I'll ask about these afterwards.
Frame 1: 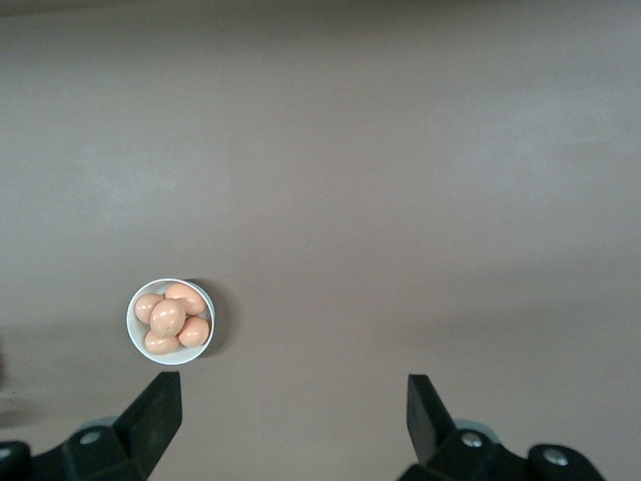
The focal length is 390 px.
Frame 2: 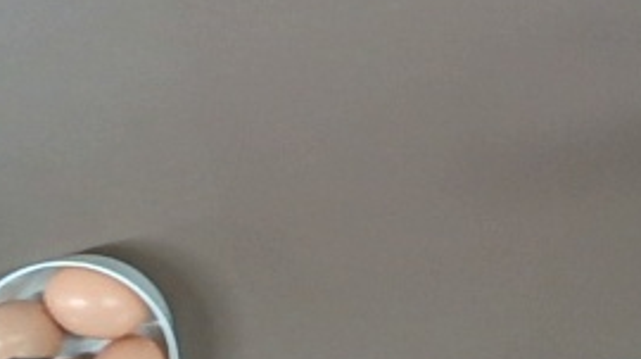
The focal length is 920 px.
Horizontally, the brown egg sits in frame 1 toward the left.
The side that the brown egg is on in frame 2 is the left.
